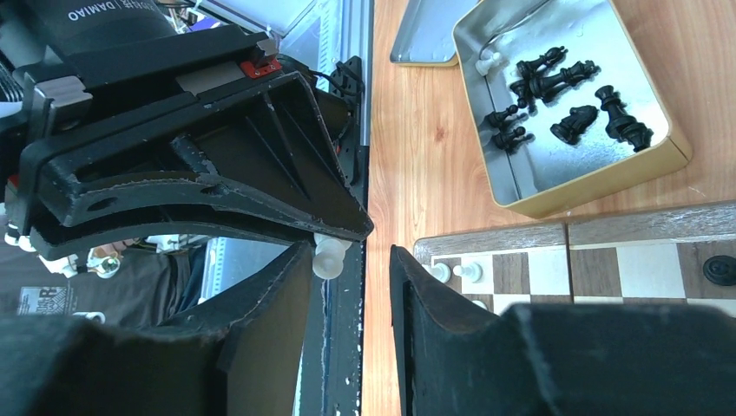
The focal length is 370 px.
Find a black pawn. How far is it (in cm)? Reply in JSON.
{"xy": [496, 117], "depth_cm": 33.1}
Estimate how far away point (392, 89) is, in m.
0.479
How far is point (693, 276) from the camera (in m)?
0.203
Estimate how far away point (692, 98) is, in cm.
23.9
